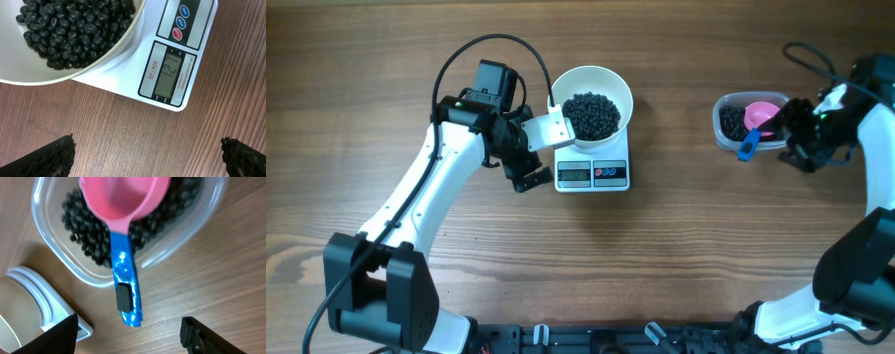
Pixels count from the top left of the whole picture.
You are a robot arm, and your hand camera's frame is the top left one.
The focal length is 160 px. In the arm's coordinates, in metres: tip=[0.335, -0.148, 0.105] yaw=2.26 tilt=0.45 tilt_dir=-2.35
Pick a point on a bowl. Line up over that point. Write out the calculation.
Bowl: pixel (93, 66)
Where the gripper would land: (156, 113)
Offset right in the image ≈ -0.040 m
Offset up in the image ≈ 0.049 m
Image right, in the arm's axes = (cos(yaw), sin(yaw)) = (cos(2.26), sin(2.26)) = (-0.636, 0.772)
Image up, in the arm's axes = (-sin(yaw), cos(yaw)) = (-0.772, -0.636)
Move = offset right × image right + offset up × image up = -0.040 × (-0.636, 0.772) + 0.049 × (-0.772, -0.636) = (-0.012, -0.062) m
Target = tip + move = (0.335, -0.148) + (-0.012, -0.062) = (0.323, -0.210) m
Length of the move = √((-0.012)² + (-0.062)²) = 0.063 m
Already lined up (within 0.02 m)? 0.063 ≥ 0.02, so no
